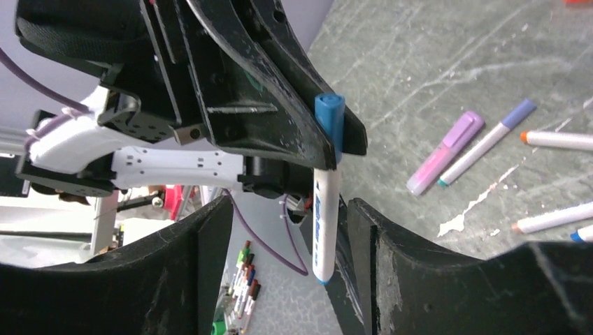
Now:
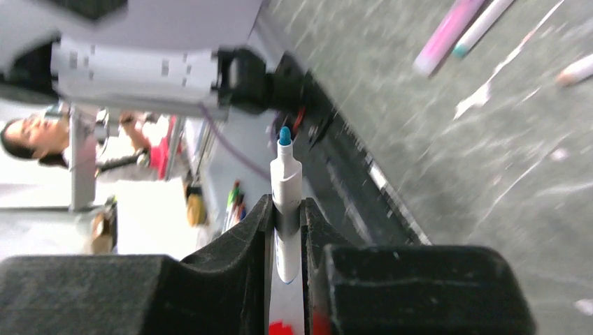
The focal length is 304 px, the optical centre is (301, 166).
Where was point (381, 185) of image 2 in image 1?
hidden
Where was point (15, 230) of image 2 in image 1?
[21, 255]
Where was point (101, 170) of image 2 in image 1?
[117, 209]
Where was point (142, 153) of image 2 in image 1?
[156, 196]
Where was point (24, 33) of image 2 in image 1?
[102, 152]
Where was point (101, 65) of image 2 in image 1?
[151, 162]
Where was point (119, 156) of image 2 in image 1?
[136, 197]
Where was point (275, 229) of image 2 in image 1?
moved
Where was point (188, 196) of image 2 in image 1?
hidden
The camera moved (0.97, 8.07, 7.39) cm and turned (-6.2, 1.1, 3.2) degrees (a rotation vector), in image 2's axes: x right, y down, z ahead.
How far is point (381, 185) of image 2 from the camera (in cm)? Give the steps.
In image 1: hidden, so can't triangulate
Depth: about 36.2 cm
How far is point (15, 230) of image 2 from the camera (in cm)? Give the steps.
In image 1: (21, 255)
Lens distortion: small
With the camera's turn undone = (21, 255) rotated by (6.2, -1.1, -3.2) degrees = (23, 237)
Disparity in x = 23 - 15 = 8 px, too small to triangulate
Depth: about 265.6 cm
